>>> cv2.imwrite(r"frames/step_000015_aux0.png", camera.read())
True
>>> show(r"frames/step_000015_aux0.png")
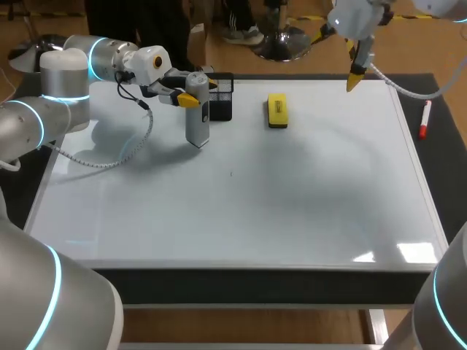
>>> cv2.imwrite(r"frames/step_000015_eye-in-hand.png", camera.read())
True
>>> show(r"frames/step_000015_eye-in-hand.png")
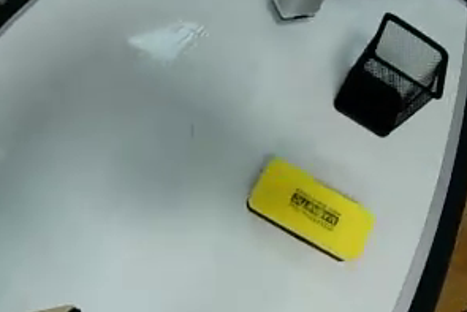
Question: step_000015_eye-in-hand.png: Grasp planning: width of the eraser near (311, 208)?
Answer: Approx. 5.2 centimetres

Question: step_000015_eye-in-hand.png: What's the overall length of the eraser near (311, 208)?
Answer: Approx. 11.2 centimetres

